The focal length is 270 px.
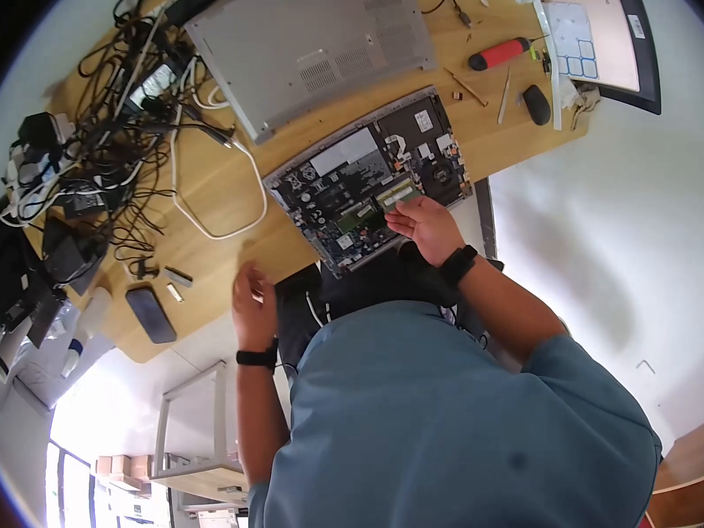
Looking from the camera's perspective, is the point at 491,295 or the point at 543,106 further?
the point at 543,106

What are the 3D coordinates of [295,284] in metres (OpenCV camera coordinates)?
(-0.157, 0.057, 0.748)

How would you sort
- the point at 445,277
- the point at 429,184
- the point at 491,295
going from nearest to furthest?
the point at 491,295, the point at 445,277, the point at 429,184

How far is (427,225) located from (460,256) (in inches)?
2.77

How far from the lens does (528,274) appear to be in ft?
3.300

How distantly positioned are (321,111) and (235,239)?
9.91 inches

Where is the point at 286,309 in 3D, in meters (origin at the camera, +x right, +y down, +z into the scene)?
(-0.163, 0.111, 0.659)

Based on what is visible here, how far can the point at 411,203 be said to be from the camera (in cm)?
43.9

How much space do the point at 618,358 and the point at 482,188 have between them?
3.397 feet

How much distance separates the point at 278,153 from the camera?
386 millimetres

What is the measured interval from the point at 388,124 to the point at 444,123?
0.107 m

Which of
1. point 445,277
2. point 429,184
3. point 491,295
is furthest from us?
point 429,184

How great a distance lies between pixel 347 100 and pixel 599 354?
3.102ft

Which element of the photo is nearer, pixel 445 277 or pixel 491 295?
pixel 491 295

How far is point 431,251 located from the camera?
1.365 feet

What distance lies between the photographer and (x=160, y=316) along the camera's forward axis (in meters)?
0.449

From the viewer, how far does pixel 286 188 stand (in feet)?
1.327

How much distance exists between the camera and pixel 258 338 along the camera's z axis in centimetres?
39.3

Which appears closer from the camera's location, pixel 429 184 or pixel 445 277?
pixel 445 277

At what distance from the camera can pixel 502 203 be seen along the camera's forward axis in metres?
1.120

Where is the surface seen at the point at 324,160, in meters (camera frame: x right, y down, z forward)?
(-0.044, -0.158, 0.395)

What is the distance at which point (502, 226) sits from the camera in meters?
1.208

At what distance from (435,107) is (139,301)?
0.654m
